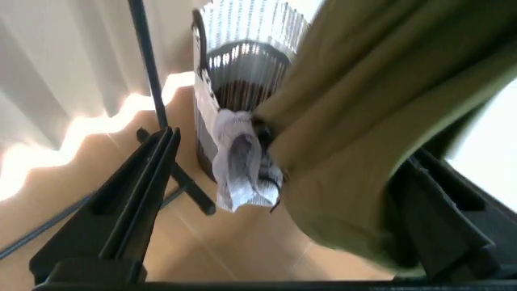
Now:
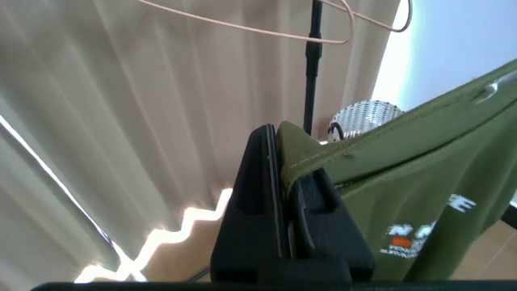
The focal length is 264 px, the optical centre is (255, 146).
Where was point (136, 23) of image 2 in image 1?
out of view
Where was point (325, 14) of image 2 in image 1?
out of view
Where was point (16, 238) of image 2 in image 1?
out of view
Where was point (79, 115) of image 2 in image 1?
out of view
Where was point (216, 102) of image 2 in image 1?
out of view
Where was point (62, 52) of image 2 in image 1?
out of view
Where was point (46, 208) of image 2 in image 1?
out of view
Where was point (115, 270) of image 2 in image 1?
out of view
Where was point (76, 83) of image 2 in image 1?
out of view
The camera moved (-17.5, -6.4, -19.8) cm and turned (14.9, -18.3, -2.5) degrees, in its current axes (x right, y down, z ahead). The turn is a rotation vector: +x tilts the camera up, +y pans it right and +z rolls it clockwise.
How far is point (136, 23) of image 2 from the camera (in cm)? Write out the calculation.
In image 1: out of view, so can't triangulate
Depth by eye ≈ 60.8 cm
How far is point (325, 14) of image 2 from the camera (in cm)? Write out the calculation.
In image 1: out of view, so can't triangulate
Depth by eye ≈ 91.0 cm
